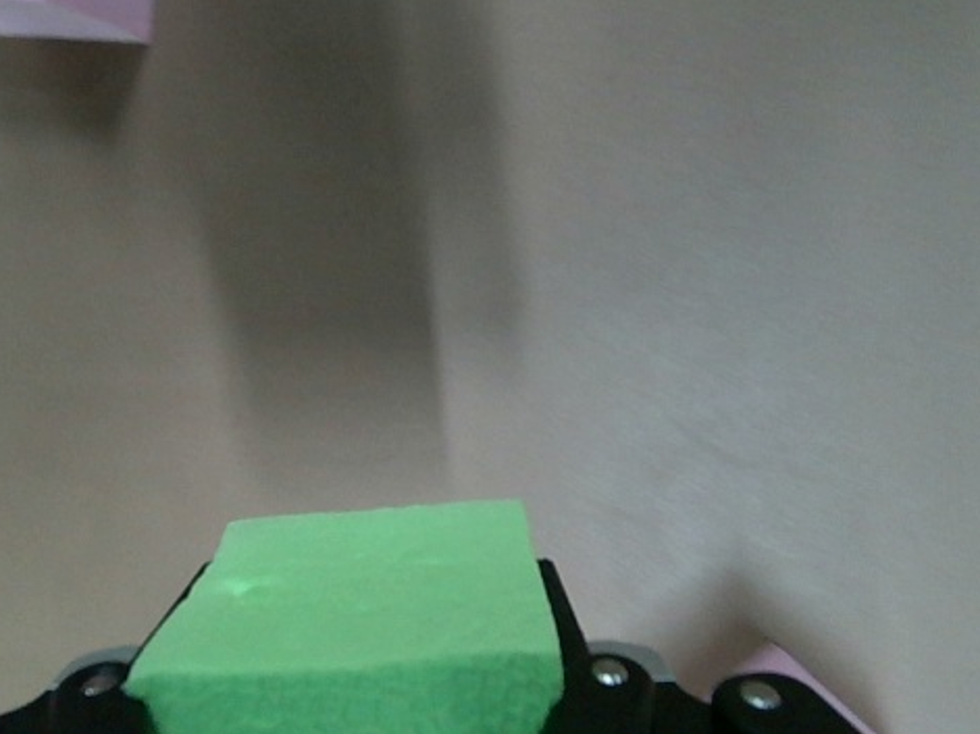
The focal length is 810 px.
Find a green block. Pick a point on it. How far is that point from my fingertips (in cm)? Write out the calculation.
Where the fingertips would meet: pixel (378, 591), depth ≈ 16.4 cm
Green block: pixel (350, 653), depth ≈ 10.8 cm
Forward = object depth − fingertip depth = 10.8 − 16.4 = -5.6 cm
Right of the fingertips ≈ 0.0 cm
Down from the fingertips ≈ -1.2 cm
Straight-line distance = √(forward² + right² + down²) = √((-5.6)² + 0.0² + (-1.2)²) = 5.7 cm
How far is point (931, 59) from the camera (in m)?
0.24
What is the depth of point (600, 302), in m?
0.26
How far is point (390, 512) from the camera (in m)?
0.17
